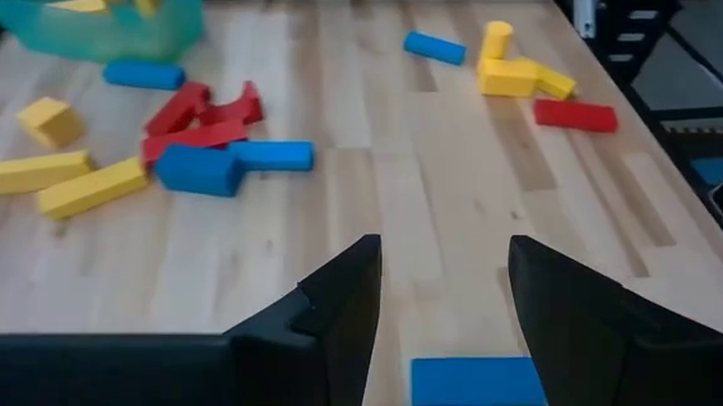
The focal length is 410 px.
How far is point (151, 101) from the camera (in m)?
0.427
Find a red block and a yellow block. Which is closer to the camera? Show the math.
Red block: at (576, 115), depth: about 45.4 cm
Yellow block: at (27, 174), depth: about 33.1 cm
Comparison: 33.1 < 45.4
Answer: yellow block
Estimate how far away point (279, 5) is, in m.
0.564
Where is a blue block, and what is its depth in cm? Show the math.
Location: (423, 45)
Edge pixels: (406, 40), (465, 57)
Size in the image = sqrt((465 - 406)^2 + (57 - 40)^2) = 61 px
True size: about 7.6 cm
Depth = focal length * true size / size in the image = 410 * 7.6 / 61 = 51.1 cm
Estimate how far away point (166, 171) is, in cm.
34.0
